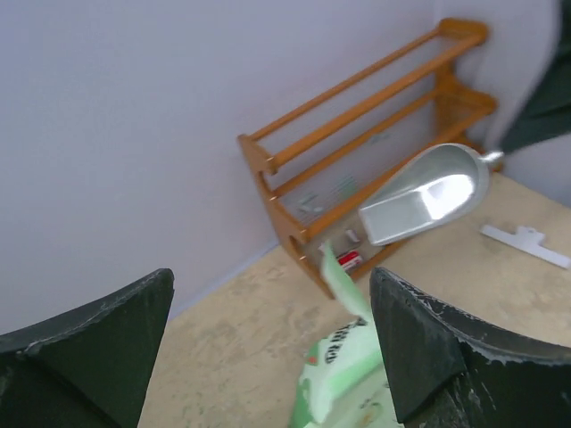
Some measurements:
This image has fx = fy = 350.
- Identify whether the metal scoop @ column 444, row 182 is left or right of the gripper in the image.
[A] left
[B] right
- B
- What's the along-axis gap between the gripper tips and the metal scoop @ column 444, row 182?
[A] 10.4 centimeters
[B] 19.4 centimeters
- B
